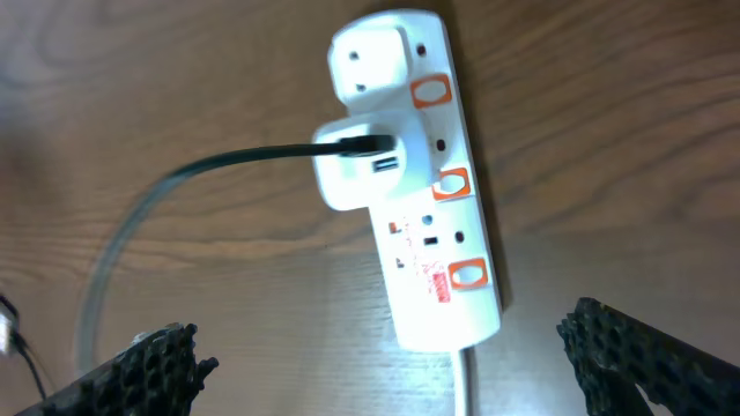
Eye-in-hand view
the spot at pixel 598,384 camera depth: 2.9 inches
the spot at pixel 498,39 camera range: 8.7 inches
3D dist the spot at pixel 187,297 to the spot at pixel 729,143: 16.2 inches
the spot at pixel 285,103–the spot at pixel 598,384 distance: 10.1 inches
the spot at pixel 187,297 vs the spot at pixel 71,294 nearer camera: the spot at pixel 187,297
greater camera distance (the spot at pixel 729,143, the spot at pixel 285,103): the spot at pixel 285,103
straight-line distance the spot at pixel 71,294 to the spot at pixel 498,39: 20.5 inches
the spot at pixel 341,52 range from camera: 8.9 inches
